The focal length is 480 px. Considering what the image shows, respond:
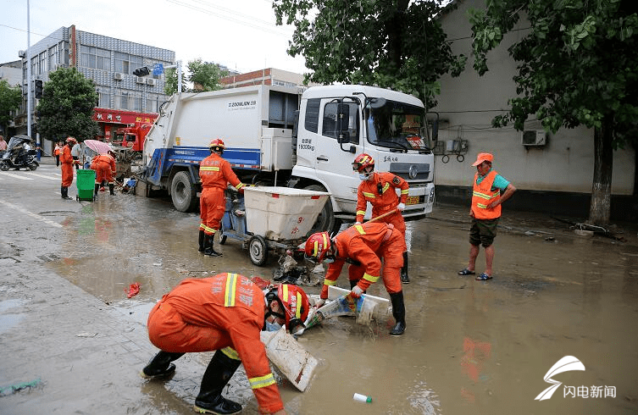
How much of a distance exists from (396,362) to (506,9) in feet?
25.8

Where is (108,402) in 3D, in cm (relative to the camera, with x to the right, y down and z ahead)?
(-127, 118, 288)

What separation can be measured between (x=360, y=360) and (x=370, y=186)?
247 centimetres

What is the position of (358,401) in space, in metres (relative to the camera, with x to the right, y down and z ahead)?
(0.25, 1.24, 3.04)

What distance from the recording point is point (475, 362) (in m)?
3.70

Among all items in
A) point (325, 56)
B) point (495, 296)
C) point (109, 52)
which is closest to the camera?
point (495, 296)

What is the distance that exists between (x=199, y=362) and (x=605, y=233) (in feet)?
30.3

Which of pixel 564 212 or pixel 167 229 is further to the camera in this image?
pixel 564 212

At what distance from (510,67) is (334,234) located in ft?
28.9

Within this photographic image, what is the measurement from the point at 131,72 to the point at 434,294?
38.2 metres

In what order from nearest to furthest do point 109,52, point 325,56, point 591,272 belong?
point 591,272 < point 325,56 < point 109,52

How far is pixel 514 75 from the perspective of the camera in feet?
43.6

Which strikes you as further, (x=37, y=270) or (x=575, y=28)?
(x=575, y=28)

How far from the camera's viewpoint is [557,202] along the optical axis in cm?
1295

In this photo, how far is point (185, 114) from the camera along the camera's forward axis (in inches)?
426

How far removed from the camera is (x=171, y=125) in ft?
36.0

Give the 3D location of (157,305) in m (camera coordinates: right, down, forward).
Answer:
(-0.98, 0.59, 2.90)

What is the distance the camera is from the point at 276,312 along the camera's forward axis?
9.28 ft

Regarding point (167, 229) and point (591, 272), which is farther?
point (167, 229)

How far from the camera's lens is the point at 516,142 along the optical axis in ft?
44.9

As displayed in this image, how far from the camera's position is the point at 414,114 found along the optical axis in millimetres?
8008

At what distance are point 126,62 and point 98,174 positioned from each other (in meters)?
28.2

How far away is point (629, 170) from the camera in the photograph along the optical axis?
11.8m
